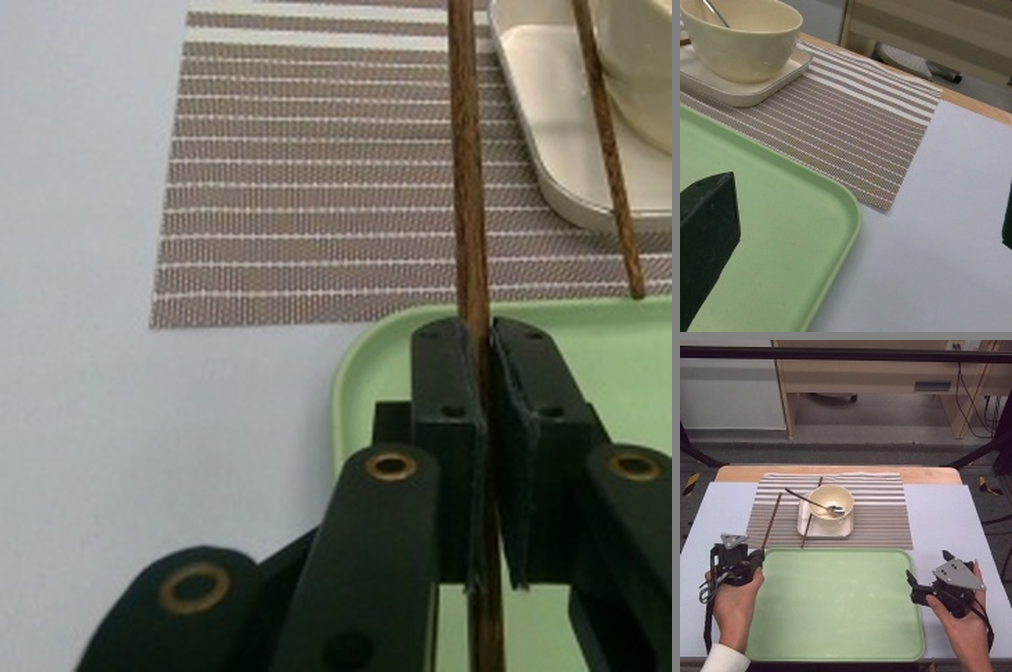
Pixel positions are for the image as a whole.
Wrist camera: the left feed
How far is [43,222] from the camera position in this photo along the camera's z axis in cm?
22.9

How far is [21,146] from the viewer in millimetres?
248

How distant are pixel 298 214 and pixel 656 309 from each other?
13.5 cm

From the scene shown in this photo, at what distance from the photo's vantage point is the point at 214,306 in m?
0.211

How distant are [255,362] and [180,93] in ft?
0.442

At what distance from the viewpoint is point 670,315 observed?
0.663 ft

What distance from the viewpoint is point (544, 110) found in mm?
265

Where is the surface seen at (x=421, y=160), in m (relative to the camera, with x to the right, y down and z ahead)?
(0.036, -0.073, 0.249)

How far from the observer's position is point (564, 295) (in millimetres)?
215

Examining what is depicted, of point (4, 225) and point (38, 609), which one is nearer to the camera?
point (38, 609)

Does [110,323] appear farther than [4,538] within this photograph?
Yes

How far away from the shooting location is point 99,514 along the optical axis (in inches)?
6.93

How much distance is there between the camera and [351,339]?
0.205 m

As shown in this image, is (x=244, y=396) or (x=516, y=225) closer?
(x=244, y=396)

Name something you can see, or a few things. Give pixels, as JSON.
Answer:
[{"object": "chopstick", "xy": [466, 169]}]

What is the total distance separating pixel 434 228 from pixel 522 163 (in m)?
0.055

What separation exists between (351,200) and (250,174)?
1.60 inches

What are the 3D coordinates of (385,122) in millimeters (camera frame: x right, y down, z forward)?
(22, -92, 260)
